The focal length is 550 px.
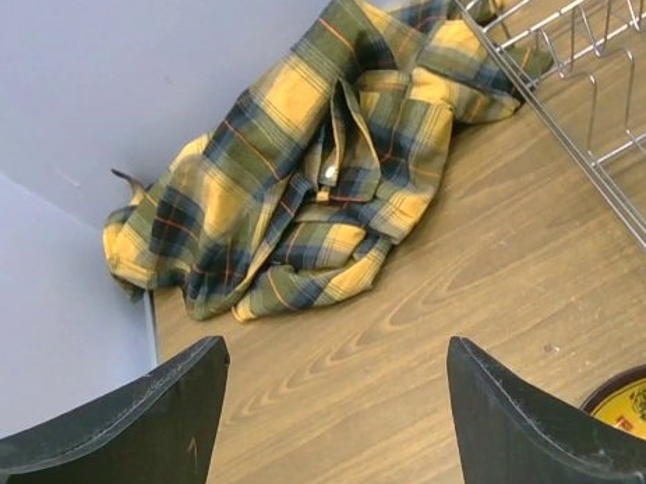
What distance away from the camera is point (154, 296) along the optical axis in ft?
2.162

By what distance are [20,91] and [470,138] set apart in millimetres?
456

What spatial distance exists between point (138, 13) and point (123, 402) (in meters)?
0.549

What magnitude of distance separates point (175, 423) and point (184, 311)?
52.4 cm

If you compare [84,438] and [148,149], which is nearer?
[84,438]

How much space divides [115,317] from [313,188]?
0.295m

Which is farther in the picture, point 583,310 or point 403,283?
point 403,283

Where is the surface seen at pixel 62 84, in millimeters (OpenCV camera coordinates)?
(-269, -162, 593)

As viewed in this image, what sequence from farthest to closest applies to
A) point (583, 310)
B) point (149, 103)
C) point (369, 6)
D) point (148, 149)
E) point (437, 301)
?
point (148, 149) > point (149, 103) > point (369, 6) > point (437, 301) > point (583, 310)

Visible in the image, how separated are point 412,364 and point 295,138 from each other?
0.239 metres

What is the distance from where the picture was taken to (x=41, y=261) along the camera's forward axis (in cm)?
60.7

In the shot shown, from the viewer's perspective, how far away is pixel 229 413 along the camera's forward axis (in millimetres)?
516

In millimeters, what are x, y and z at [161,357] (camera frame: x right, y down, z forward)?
(-178, 128, 606)

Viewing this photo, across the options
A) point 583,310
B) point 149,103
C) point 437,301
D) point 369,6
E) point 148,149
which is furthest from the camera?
point 148,149

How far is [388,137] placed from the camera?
0.528 m

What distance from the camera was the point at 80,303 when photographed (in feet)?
2.024

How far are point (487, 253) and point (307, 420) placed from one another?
0.691 feet

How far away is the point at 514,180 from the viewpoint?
472 millimetres

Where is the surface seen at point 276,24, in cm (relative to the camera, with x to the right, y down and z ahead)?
(-4.8, -23.2, 60.5)

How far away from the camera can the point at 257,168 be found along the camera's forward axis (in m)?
0.551

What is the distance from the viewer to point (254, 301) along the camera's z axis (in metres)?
0.544

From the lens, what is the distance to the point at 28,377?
50.6 cm

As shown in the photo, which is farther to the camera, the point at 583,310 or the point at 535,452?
the point at 583,310
